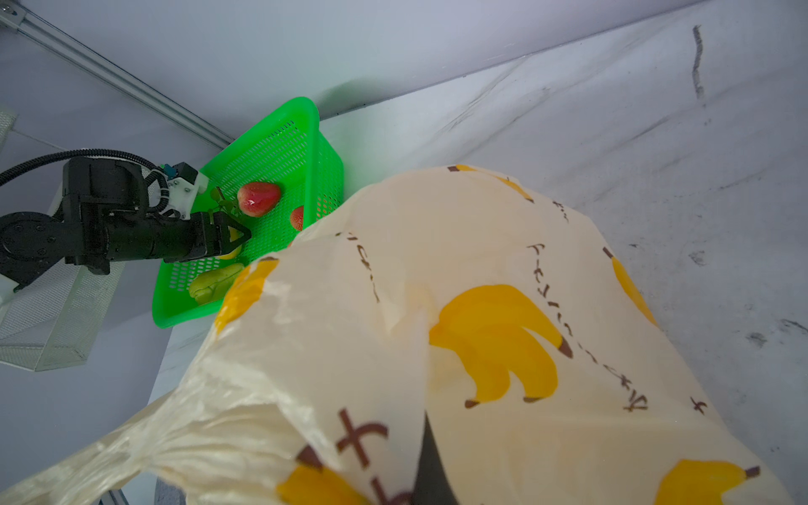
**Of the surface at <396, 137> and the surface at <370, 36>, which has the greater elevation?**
surface at <370, 36>

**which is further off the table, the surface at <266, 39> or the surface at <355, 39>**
surface at <266, 39>

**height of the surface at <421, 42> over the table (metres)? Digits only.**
0.046

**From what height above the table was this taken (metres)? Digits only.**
0.284

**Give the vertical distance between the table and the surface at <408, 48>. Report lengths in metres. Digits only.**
0.044

